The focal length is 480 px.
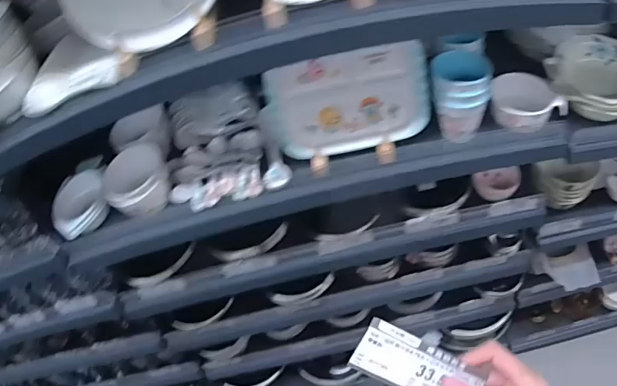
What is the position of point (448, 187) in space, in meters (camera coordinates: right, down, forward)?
(0.276, -0.014, 0.928)

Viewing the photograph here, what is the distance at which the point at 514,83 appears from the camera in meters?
0.733

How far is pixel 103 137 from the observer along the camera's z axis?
84.8 cm

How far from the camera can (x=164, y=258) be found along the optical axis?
3.023 feet

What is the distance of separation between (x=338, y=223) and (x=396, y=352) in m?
0.611

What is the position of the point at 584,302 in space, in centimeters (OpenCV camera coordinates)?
(89.9, 33.2, 134.6)

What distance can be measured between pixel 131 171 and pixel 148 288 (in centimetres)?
28.0

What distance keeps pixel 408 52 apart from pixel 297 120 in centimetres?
20.2

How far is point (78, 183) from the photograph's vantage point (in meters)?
0.804

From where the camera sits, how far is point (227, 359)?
4.135 feet

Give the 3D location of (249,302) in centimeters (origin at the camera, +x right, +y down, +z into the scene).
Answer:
(-13.5, 23.7, 104.4)

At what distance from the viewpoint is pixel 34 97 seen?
559 mm

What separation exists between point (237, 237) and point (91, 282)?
33.1 centimetres

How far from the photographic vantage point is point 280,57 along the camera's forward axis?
627 millimetres

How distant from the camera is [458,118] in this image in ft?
2.276

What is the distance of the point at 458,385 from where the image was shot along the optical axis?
31.0 cm
